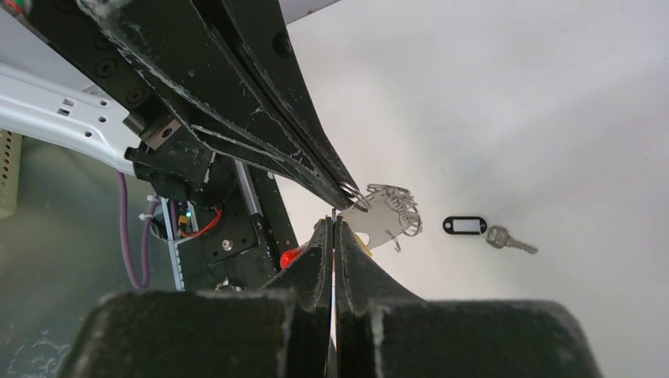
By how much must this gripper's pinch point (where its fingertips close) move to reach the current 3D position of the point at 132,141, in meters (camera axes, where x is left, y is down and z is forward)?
(0.197, -0.063, 0.179)

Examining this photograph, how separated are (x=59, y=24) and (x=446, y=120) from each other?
0.43 m

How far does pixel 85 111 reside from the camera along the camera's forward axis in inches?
12.49

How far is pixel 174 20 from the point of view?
0.09m

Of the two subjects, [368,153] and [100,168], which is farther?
[100,168]

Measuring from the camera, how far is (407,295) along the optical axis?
0.07 m

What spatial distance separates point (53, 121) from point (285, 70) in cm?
30.3

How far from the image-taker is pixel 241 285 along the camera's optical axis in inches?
16.36

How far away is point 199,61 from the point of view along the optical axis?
99mm

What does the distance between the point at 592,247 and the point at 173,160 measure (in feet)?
1.47

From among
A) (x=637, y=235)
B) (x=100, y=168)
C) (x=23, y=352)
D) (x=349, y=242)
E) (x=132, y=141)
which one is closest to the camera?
(x=349, y=242)

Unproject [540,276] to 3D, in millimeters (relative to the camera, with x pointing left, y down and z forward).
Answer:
(-218, 93, 361)

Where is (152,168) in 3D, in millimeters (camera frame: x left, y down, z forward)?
(182, -20, 334)

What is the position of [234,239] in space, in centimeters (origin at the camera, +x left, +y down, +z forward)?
(13.1, 6.4, 43.3)

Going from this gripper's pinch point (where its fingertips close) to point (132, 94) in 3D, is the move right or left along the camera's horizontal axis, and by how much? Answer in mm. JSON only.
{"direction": "left", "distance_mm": 68}

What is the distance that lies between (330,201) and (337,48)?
1.437 ft

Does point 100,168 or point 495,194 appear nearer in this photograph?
point 495,194

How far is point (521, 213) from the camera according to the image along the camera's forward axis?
1.276 feet

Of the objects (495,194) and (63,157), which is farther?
(63,157)

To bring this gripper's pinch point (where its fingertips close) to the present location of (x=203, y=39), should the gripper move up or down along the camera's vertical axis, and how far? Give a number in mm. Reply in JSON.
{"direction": "up", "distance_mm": 59}

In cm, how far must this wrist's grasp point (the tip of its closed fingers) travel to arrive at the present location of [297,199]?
30.6

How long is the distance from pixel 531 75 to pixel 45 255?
72.4 centimetres

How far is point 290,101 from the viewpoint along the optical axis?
0.13 metres

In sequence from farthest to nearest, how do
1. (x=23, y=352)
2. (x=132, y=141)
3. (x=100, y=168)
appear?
1. (x=100, y=168)
2. (x=23, y=352)
3. (x=132, y=141)

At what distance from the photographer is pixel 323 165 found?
0.15 meters

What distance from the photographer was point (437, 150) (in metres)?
0.44

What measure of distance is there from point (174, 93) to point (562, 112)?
463 millimetres
